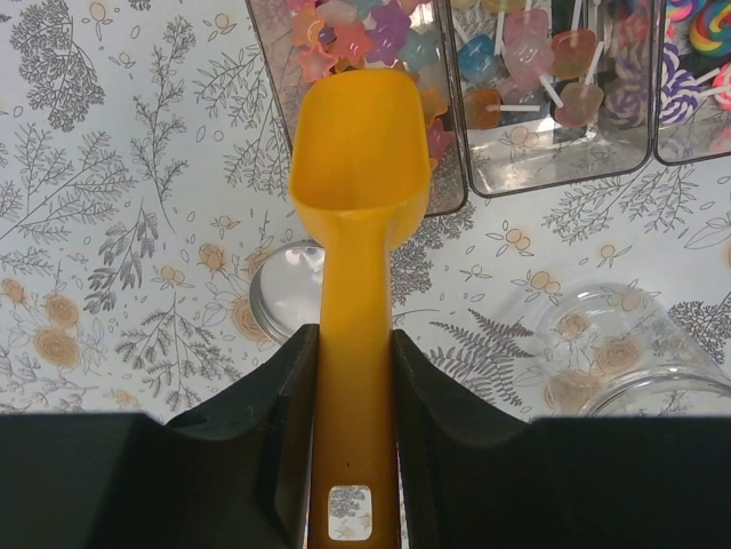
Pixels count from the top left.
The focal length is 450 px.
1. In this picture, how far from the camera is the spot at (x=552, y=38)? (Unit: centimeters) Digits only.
22.0
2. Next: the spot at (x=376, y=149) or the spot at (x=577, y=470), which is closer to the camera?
spot at (x=577, y=470)
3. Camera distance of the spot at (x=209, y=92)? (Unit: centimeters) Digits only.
26.1
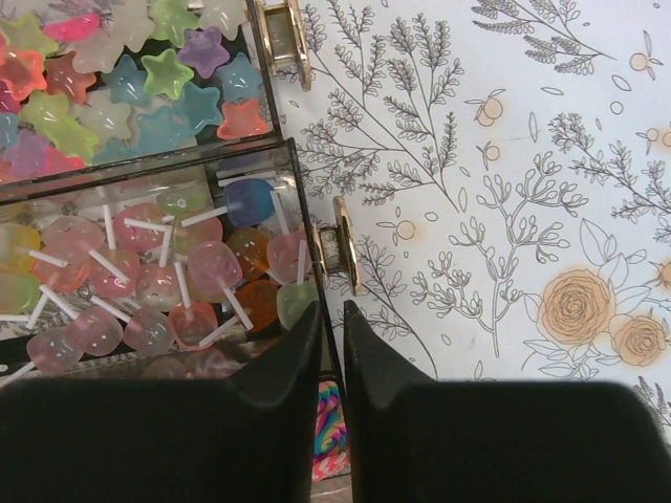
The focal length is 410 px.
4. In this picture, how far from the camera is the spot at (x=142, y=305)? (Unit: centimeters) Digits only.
18.9
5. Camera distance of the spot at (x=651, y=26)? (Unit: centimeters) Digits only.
19.1
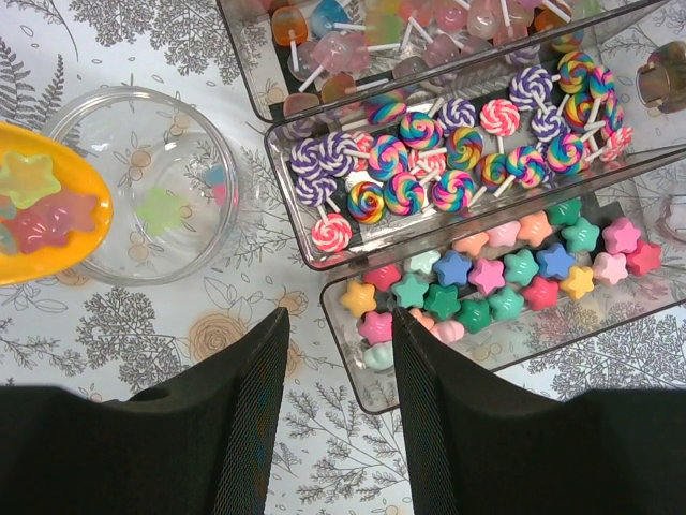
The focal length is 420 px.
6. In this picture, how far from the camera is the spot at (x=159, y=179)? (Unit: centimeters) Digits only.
26.8
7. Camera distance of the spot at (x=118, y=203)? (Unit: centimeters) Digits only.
26.8
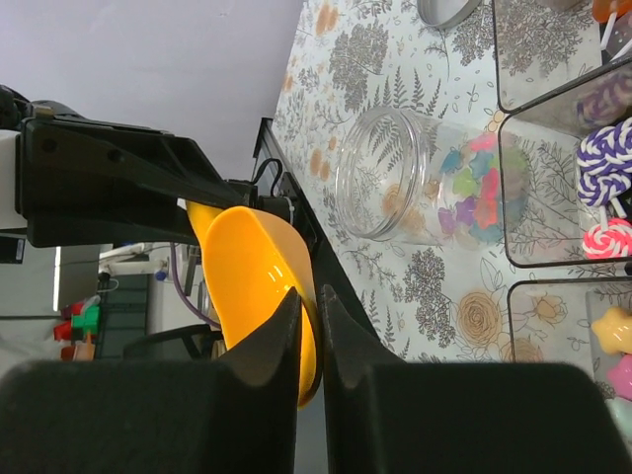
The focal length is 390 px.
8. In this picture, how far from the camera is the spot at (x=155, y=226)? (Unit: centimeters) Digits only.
24.8
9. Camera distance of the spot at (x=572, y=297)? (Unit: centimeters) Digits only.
22.0
